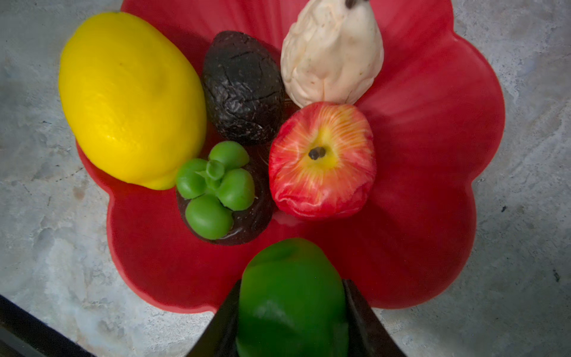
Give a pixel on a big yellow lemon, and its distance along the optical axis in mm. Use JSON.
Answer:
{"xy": [130, 98], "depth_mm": 97}

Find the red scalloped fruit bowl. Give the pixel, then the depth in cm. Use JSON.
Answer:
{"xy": [433, 154], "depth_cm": 13.8}

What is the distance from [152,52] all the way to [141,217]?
3.52 inches

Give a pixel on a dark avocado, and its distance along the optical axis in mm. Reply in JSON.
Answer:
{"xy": [244, 89], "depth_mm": 118}

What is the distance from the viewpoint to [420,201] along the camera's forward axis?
0.436ft

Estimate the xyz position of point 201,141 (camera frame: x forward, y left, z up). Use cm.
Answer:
(12.5, 5.6, 2.1)

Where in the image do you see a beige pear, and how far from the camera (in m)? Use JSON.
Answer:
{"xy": [332, 52], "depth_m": 0.099}

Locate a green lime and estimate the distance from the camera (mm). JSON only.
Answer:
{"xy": [291, 302], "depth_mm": 68}

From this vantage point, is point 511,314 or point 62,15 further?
point 62,15

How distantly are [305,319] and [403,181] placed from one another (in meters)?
0.117

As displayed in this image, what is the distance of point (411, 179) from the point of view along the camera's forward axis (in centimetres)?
14.2

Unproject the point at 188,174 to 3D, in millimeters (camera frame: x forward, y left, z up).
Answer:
(105, 54, 1)

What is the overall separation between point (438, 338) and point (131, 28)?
0.275 meters

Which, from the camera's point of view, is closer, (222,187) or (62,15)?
(222,187)

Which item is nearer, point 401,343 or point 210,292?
point 210,292

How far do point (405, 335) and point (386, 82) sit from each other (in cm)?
18.6

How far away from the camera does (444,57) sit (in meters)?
0.132

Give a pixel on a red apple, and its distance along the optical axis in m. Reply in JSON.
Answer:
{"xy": [321, 161], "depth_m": 0.102}

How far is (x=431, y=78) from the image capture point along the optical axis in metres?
0.140

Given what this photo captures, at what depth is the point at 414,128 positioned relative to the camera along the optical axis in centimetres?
15.0

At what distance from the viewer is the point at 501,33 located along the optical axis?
17.9 centimetres

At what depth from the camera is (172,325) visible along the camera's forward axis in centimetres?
16.1

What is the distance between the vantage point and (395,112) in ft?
0.523
